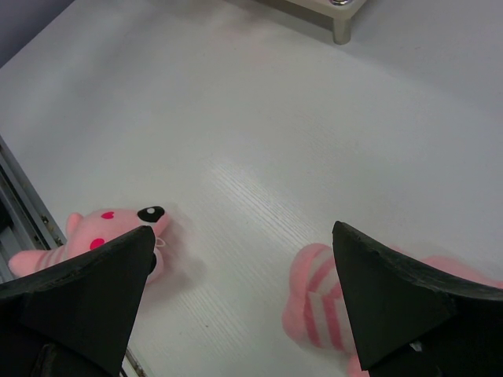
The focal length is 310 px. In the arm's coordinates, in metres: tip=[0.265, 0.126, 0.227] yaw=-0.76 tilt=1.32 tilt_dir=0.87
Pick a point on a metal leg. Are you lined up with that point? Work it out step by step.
Metal leg: pixel (341, 25)
Where the gripper would land, going straight down: (288, 280)
Offset right in the image ≈ 0.089 m
Offset up in the image ≈ 0.316 m
Image right, in the arm's axes = (cos(yaw), sin(yaw)) = (cos(-0.76), sin(-0.76)) = (0.725, -0.689)
Image up, in the arm's axes = (-sin(yaw), cos(yaw)) = (0.689, 0.725)
Move = offset right * image right + offset up * image up = 0.089 * (0.725, -0.689) + 0.316 * (0.689, 0.725) = (0.282, 0.168) m
Goal = tip + move = (0.265, 0.126) + (0.282, 0.168) = (0.547, 0.294) m
Length of the move = sqrt(0.282^2 + 0.168^2) = 0.328 m
Lined up (within 0.02 m)? 0.328 >= 0.02, so no
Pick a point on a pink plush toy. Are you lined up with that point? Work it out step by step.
Pink plush toy: pixel (88, 232)
Where the gripper would land, going straight down: (288, 280)
Offset right in the image ≈ -0.198 m
Offset up in the image ≈ 0.053 m
Image right, in the arm's axes = (cos(yaw), sin(yaw)) = (cos(-0.76), sin(-0.76)) = (0.725, -0.689)
Image up, in the arm's axes = (-sin(yaw), cos(yaw)) = (0.689, 0.725)
Move = offset right * image right + offset up * image up = -0.198 * (0.725, -0.689) + 0.053 * (0.689, 0.725) = (-0.107, 0.175) m
Goal = tip + move = (0.265, 0.126) + (-0.107, 0.175) = (0.158, 0.301) m
Length of the move = sqrt((-0.107)^2 + 0.175^2) = 0.205 m
Lined up (within 0.02 m)? 0.205 >= 0.02, so no
